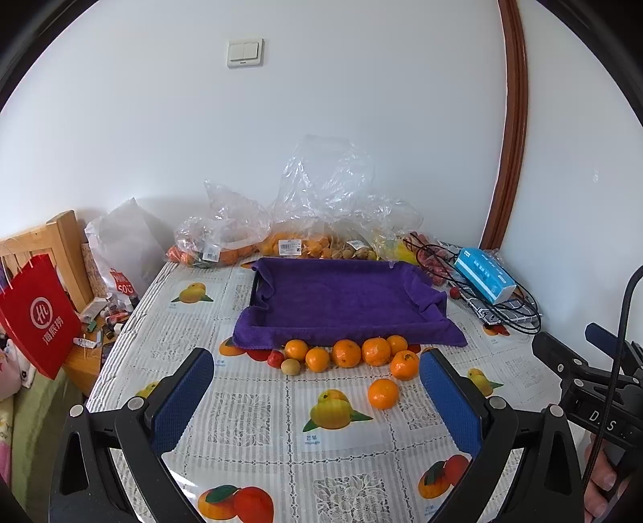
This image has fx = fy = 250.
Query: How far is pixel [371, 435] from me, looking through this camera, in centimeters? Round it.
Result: 25 centimeters.
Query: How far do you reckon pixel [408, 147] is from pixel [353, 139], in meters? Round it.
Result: 0.15 meters.
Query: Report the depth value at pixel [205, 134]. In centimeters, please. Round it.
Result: 51 centimeters.
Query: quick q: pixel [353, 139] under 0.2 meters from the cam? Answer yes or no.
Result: No.
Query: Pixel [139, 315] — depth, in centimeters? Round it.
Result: 38 centimeters.
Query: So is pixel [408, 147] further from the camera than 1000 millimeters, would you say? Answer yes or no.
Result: No.
